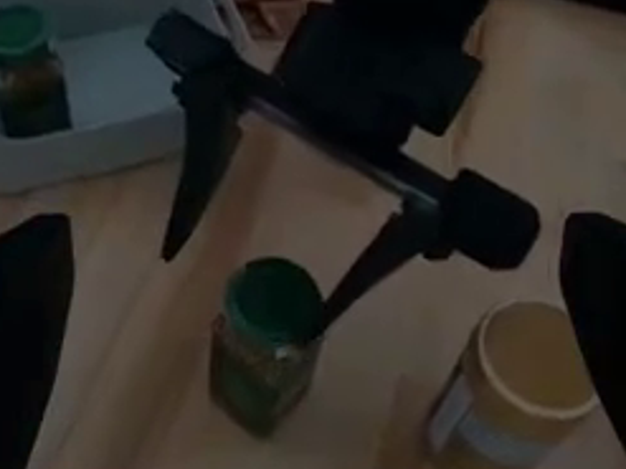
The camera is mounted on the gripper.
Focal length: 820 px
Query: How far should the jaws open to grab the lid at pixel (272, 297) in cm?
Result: 4.4 cm.
